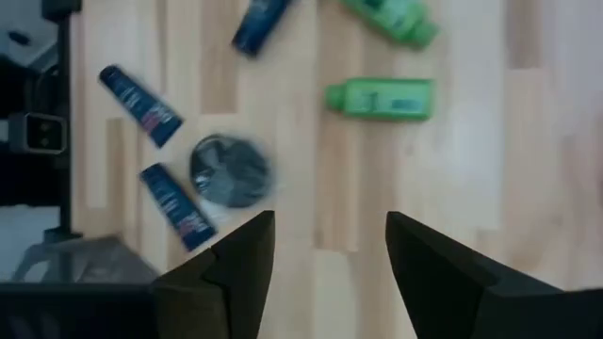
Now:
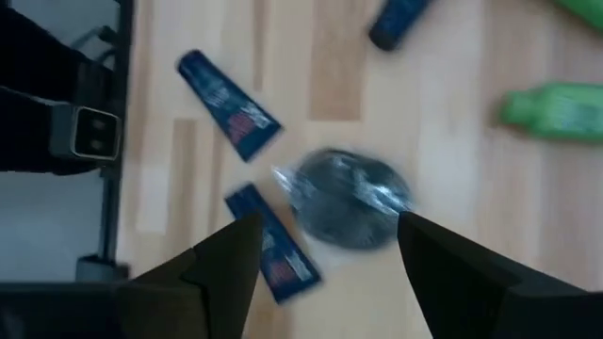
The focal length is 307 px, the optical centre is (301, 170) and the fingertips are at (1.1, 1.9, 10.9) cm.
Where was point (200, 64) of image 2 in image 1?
[117, 75]
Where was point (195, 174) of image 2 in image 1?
[124, 161]
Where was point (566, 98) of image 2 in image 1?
[357, 89]
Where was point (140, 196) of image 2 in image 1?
[86, 180]
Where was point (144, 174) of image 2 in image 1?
[88, 163]
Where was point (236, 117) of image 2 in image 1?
[148, 115]
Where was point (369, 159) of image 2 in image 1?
[242, 141]
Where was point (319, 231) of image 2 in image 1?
[211, 196]
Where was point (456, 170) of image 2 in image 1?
[302, 146]
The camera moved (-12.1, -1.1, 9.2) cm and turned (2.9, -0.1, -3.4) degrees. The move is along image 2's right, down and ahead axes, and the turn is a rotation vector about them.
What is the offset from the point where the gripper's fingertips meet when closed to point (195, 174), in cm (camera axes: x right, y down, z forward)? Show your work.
Match in image 1: (124, 161)
Lens distortion: small
Without the rotation = (124, 161) rotated by (-2.9, 0.1, 3.4) degrees = (125, 166)
Shift in x = 125 - 195 = -70 px
Pixels from centre = 125 - 301 = -176 px
Depth = (focal length · move right - pixels from centre · move ahead) / shift = (307 · (-12.1) - (-176) · 9.2) / (-70) = (-3714.7 - (-1619.2)) / (-70) = -2095.5 / (-70) = 29.9 cm
Right of the camera = (x - centre x) · depth / focal length = (195 - 301) · 29.9 / 307 = -10.3 cm
Down from the camera = (y - centre y) · depth / focal length = (174 - 170) · 29.9 / 307 = 0.4 cm
Offset = (right, down, depth) - fingertips = (-10.3, 0.4, 29.9) - (1.1, 1.9, 10.9) = (-11.4, -1.5, 19.0) cm
Between the fingers? no
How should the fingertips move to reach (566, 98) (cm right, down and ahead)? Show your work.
Match in image 1: (357, 89)
Lens distortion: small
Without the rotation = (357, 89) rotated by (-2.9, 0.1, 3.4) degrees = (361, 109)
Shift in x = 361 - 566 = -205 px
Pixels from centre = 361 - 301 = 60 px
Depth = (focal length · move right - pixels from centre · move ahead) / shift = (307 · (-12.1) - 60 · 9.2) / (-205) = (-3714.7 - 552) / (-205) = -4266.7 / (-205) = 20.8 cm
Right of the camera ≈ 18.2 cm
Down from the camera ≈ -5.0 cm
Offset = (right, down, depth) - fingertips = (18.2, -5.0, 20.8) - (1.1, 1.9, 10.9) = (17.1, -6.9, 9.9) cm
Between the fingers? no
